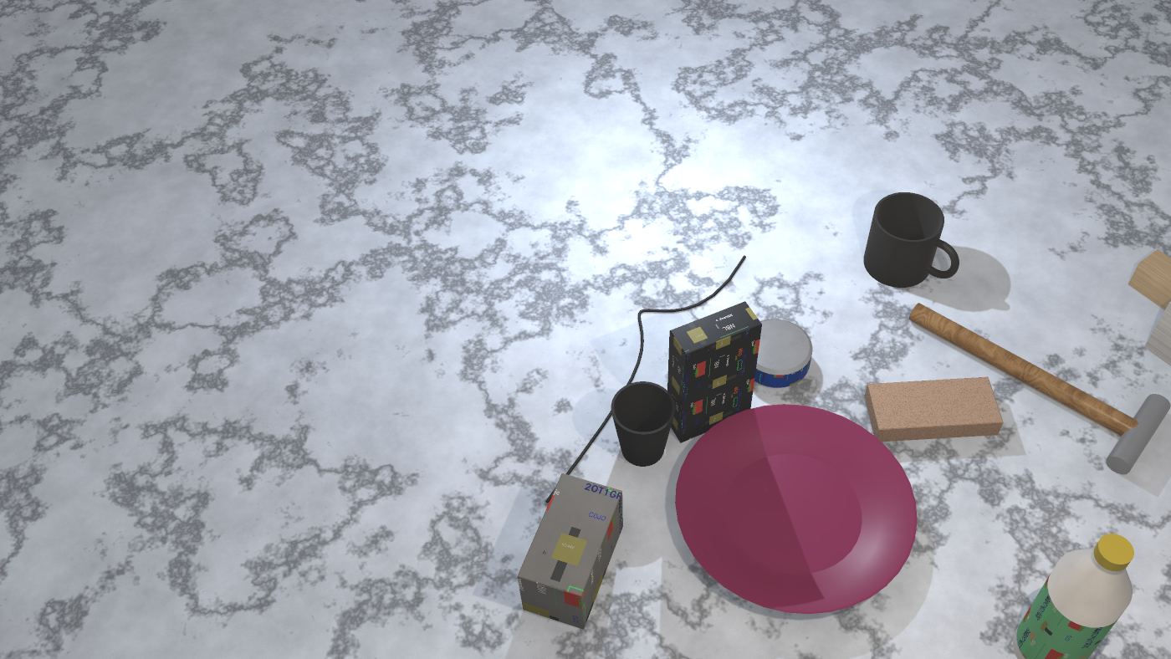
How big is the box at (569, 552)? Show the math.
True size ≈ 14.7 cm
Opposite edges: (545, 616), (596, 483)
Apparent size = √((596 − 545)² + (616 − 483)²) = 142 px
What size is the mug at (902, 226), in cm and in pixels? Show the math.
True size ≈ 11.8 cm
Opposite edges: (895, 193), (916, 283)
Apparent size = √((916 − 895)² + (283 − 193)²) = 92 px
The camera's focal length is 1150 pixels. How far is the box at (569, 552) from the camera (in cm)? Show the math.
Distance from the camera = focal length × true size / apparent size = 1150 × 14.7 / 142 = 119.0 cm
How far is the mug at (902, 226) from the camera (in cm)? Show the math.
Distance from the camera = focal length × true size / apparent size = 1150 × 11.8 / 92 = 147.5 cm
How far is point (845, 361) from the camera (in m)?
1.410
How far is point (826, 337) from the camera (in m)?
1.435
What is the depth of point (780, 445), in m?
1.330
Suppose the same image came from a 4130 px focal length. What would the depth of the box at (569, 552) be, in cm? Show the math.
Distance from the camera = focal length × true size / apparent size = 4130 × 14.7 / 142 = 427.5 cm
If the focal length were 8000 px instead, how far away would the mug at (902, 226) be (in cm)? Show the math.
Distance from the camera = focal length × true size / apparent size = 8000 × 11.8 / 92 = 1026.1 cm
